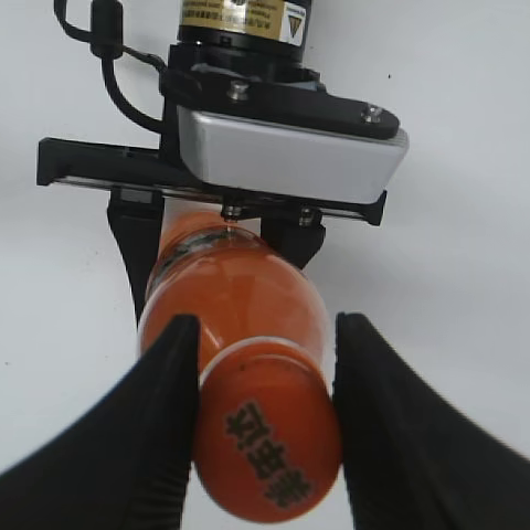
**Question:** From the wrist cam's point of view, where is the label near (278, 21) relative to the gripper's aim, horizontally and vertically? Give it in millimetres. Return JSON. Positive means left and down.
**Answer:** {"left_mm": -7, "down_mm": -65}

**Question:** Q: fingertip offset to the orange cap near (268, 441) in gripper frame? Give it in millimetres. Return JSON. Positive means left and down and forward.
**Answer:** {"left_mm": 1, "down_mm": 5, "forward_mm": -19}

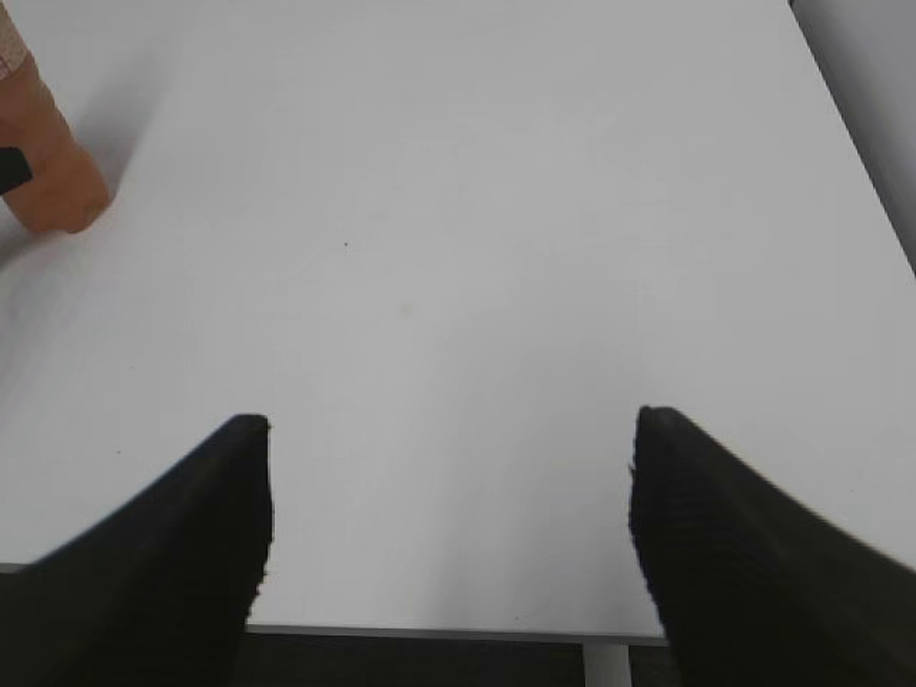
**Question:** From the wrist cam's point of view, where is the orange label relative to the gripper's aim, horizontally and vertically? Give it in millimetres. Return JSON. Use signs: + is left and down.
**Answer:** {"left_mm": 233, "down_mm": -47}

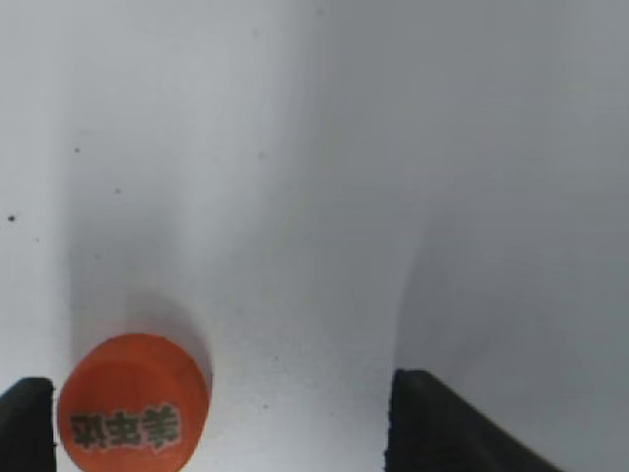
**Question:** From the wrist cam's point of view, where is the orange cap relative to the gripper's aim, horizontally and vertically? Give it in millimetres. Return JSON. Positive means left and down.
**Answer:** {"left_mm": 17, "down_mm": -4}

